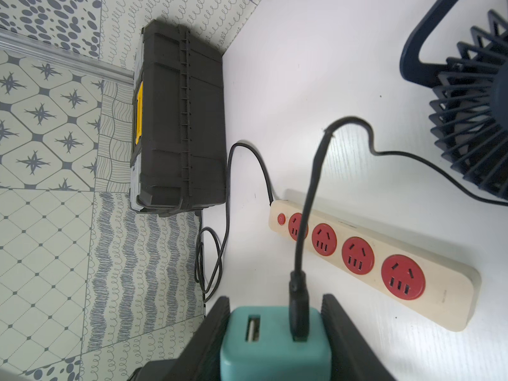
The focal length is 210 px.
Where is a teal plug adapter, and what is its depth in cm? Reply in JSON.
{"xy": [261, 353], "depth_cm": 6.9}
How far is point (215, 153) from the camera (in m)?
0.513
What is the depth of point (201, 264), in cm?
63.4
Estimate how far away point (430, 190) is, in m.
0.210
